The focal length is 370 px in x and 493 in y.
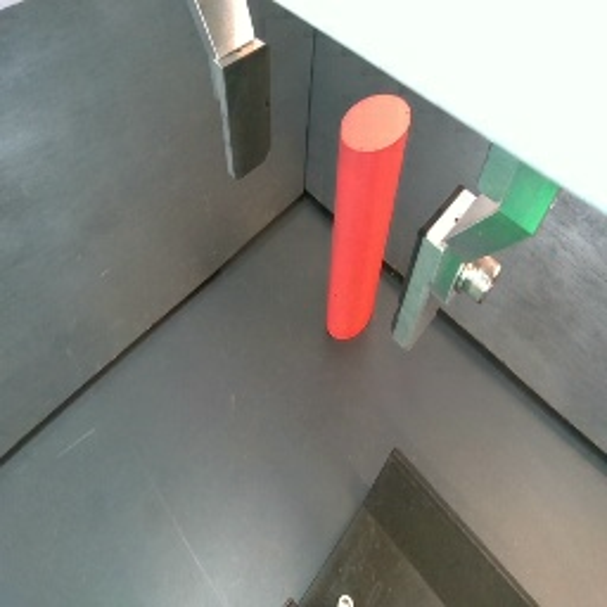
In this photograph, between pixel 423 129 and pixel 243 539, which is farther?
pixel 423 129

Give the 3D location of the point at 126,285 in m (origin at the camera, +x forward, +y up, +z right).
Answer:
(0.319, 0.013, -0.146)

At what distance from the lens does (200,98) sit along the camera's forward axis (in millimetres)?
345

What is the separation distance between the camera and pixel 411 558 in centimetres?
24.6

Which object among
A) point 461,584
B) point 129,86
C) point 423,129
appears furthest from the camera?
point 423,129

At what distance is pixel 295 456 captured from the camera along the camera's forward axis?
11.27 inches

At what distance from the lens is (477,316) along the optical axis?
1.041 feet

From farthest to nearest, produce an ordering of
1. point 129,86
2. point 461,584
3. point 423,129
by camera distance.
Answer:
point 423,129 > point 129,86 > point 461,584

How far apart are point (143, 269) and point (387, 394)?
0.226 m

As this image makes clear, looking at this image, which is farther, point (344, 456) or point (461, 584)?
point (344, 456)

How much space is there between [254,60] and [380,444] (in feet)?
0.774

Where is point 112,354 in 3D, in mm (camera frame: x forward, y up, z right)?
(315, -31, -157)

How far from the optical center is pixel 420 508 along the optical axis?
0.788 ft

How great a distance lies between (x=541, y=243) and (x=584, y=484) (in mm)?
141

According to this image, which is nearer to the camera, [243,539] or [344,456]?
[243,539]

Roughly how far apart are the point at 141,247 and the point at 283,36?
8.71 inches

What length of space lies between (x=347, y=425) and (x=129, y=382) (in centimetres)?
18.6

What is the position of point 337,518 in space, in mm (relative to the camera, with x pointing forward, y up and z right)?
(266, -114, 30)

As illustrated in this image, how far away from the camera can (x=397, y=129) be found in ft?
0.724

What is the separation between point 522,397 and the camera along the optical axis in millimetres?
306

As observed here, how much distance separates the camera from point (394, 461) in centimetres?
24.9

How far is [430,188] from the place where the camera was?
0.340 m

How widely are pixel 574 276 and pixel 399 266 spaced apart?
136 millimetres
